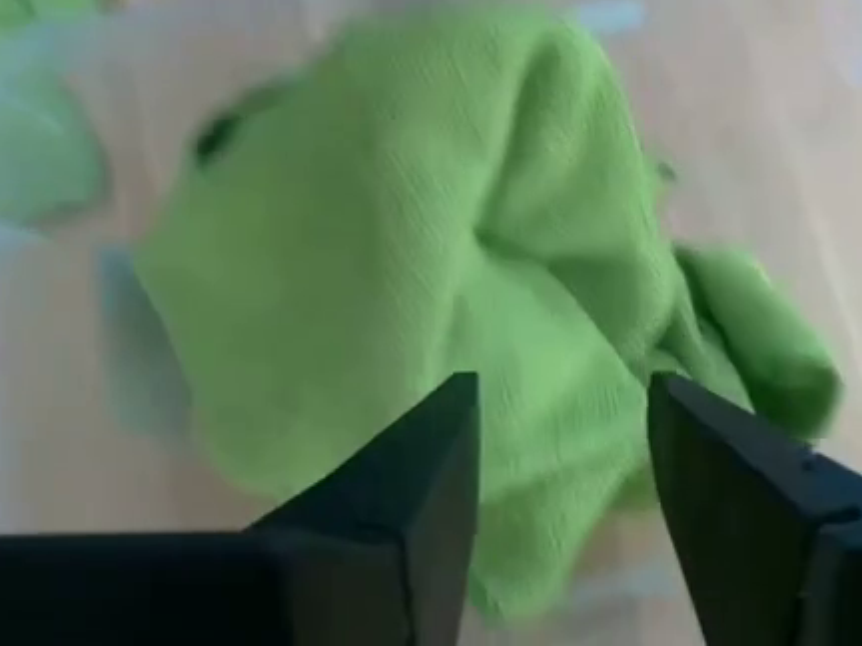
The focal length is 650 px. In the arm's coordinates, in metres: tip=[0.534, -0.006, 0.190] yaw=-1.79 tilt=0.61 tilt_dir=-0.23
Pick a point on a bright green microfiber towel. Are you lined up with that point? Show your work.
Bright green microfiber towel: pixel (410, 236)
Going straight down, the gripper lands at: (550, 418)
Gap right in the image ≈ -0.031 m
Gap up in the image ≈ 0.035 m
Image right, in the arm's axes = (cos(yaw), sin(yaw)) = (cos(-1.79), sin(-1.79)) = (-0.217, -0.976)
Image up, in the arm's axes = (-sin(yaw), cos(yaw)) = (0.976, -0.217)
Move = gap right × image right + gap up × image up = -0.031 × (-0.217, -0.976) + 0.035 × (0.976, -0.217) = (0.041, 0.023) m
New position = tip + move = (0.534, -0.006) + (0.041, 0.023) = (0.575, 0.017) m
Distance to move = √(0.041² + 0.023²) = 0.047 m
Lined up (within 0.02 m)? 0.047 ≥ 0.02, so no
